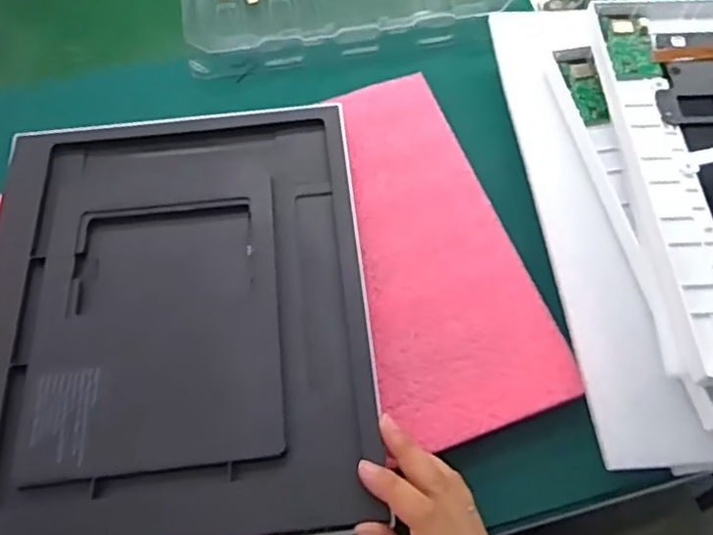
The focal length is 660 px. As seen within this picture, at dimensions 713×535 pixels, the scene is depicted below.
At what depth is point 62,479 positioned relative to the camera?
1.230 ft

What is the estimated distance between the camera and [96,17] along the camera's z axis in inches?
26.80

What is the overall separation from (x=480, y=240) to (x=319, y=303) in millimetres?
136

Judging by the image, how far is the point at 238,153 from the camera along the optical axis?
0.502 metres

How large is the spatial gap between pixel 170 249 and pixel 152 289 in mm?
33

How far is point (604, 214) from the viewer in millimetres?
465

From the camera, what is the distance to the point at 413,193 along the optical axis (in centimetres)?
50.7

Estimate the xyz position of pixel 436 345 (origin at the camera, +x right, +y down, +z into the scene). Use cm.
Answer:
(5.5, 5.3, 45.8)

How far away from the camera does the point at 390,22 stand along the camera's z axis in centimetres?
57.6

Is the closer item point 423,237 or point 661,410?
point 661,410

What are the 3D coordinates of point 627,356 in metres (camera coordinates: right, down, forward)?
(0.171, 0.055, 0.421)

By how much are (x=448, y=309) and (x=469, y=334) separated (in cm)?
2.3

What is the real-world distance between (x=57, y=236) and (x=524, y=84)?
0.373 meters

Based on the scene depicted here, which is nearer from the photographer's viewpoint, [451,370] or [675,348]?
[675,348]

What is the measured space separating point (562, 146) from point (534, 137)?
2.2cm

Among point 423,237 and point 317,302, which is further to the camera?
point 423,237

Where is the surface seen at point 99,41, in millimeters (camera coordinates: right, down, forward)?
(-270, -238, 676)

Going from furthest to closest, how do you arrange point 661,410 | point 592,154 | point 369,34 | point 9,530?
point 369,34, point 592,154, point 661,410, point 9,530

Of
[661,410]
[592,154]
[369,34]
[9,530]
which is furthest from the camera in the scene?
[369,34]

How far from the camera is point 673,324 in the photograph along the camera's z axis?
0.404 m

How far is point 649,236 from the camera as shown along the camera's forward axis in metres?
0.430

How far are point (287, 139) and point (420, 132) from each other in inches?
4.35

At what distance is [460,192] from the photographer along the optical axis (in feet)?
1.658
